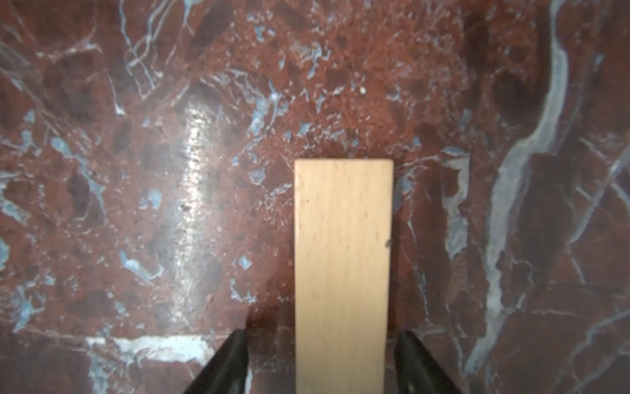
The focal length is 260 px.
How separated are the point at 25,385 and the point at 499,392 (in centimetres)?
18.4

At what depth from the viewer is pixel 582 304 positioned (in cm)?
9.8

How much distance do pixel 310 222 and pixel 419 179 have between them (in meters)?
0.042

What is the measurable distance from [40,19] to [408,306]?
0.154 metres

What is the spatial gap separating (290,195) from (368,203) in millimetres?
28

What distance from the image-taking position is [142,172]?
0.302 ft

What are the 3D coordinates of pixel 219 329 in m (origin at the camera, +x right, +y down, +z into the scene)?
(-0.036, 0.046, 0.101)

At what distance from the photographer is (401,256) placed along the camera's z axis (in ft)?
0.314

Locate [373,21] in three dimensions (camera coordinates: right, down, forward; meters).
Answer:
(0.019, -0.053, 0.084)

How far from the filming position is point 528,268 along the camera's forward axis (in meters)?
0.096

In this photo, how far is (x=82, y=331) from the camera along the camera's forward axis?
0.334 feet

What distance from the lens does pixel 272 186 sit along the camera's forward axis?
0.092 m

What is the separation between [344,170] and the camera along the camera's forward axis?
0.253 ft

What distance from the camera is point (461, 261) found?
0.096 m

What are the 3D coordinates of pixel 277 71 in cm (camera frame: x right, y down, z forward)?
(-1.2, -3.9, 8.6)

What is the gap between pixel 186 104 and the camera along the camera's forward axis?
8.8 cm

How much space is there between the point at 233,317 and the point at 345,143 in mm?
72

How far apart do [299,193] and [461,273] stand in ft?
0.219
